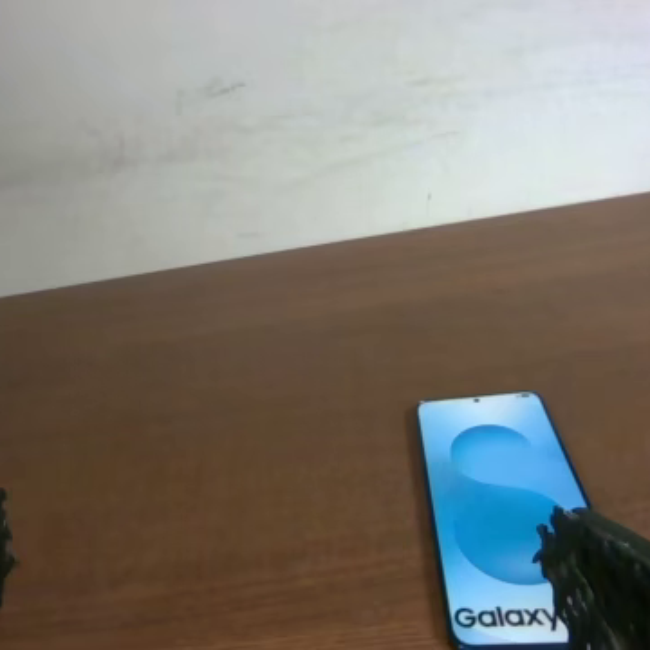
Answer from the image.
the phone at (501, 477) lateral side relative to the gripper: right
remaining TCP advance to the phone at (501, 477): 17.3 centimetres
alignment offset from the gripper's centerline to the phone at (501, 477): right by 11.3 centimetres / down by 13.7 centimetres
